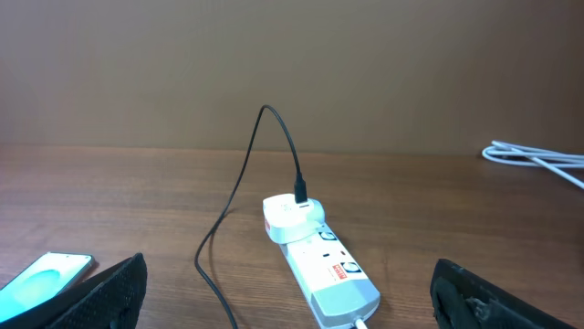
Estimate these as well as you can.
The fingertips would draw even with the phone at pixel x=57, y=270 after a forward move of 17.9 cm.
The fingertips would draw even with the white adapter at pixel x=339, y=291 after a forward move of 13.6 cm.
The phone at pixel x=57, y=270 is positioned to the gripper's left.
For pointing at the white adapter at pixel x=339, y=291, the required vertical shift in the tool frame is down.
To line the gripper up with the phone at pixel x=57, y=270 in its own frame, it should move 26.4 cm left and 17.7 cm down.
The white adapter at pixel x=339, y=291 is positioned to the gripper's right.
